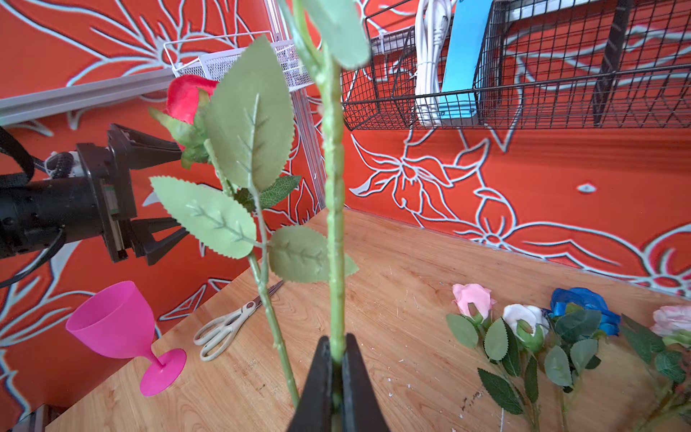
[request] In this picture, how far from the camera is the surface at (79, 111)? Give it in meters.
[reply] 0.400
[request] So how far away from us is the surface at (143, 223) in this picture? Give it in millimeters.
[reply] 304
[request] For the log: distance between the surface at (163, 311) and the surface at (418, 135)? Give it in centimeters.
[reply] 68.4
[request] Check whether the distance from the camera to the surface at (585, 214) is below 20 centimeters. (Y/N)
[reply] N
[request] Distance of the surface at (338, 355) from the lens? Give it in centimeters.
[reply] 7.9
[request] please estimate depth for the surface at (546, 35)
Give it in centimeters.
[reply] 33.4
